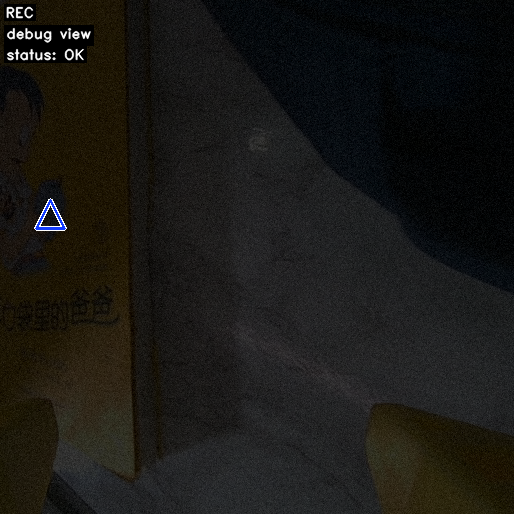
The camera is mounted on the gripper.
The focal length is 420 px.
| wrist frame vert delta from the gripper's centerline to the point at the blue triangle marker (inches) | 0.4 up |
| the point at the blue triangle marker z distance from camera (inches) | 7.6 |
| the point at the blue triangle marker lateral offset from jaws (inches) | 2.9 left |
